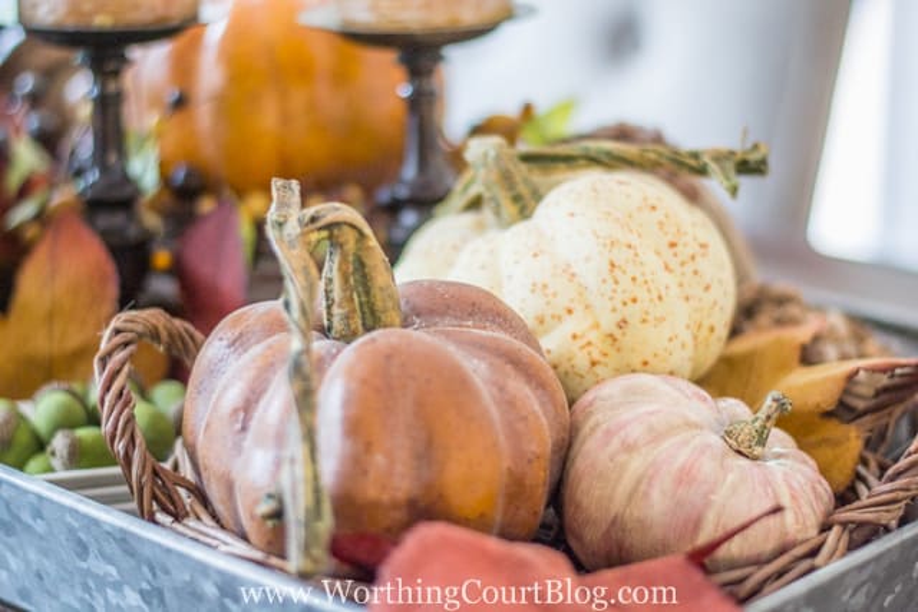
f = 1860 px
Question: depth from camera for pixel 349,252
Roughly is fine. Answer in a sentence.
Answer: The z-distance from the camera to pixel 349,252 is 0.69 m.

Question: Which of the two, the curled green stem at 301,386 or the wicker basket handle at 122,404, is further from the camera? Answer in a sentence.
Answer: When the curled green stem at 301,386 and the wicker basket handle at 122,404 are compared by camera distance, the farther is the wicker basket handle.

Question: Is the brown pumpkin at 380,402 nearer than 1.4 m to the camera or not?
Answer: yes

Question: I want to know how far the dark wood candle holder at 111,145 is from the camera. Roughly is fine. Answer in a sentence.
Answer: The dark wood candle holder at 111,145 appears at a camera distance of 0.98 m.

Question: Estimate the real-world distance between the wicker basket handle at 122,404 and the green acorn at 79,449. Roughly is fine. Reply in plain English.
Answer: Straight-line distance, the wicker basket handle at 122,404 to the green acorn at 79,449: 0.09 m.

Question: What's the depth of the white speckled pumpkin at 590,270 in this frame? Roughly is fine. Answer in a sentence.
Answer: In this image, the depth of the white speckled pumpkin at 590,270 is roughly 0.79 m.

